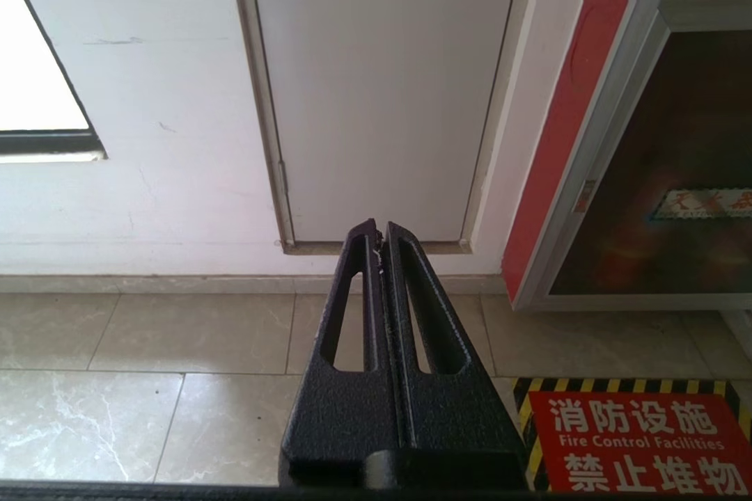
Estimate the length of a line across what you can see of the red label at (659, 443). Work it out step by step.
True size ≈ 50.2 cm
Endpoints: (540, 441), (749, 445)
Size in the image = √((749 - 540)² + (445 - 441)²) = 209 px
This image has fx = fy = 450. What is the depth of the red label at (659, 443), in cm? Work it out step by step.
Distance = focal length · true size / size in the image = 450 · 50.2 / 209 = 108.1 cm
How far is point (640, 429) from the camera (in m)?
1.148
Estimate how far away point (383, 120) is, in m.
1.075
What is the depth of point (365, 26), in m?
0.923
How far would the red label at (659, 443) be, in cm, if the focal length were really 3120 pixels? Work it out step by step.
Distance = focal length · true size / size in the image = 3120 · 50.2 / 209 = 749.4 cm
